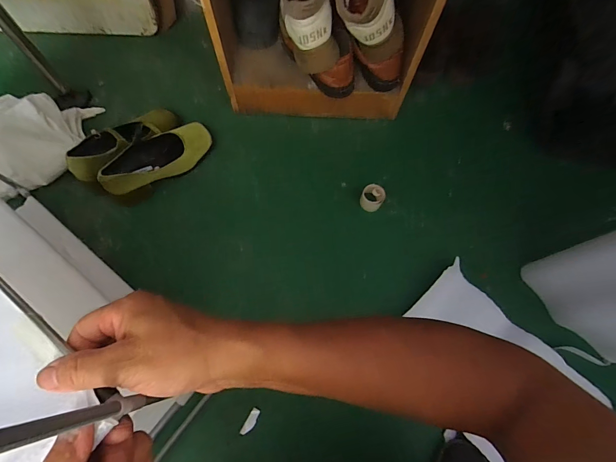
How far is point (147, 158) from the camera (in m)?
0.63
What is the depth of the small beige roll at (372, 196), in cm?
67.7
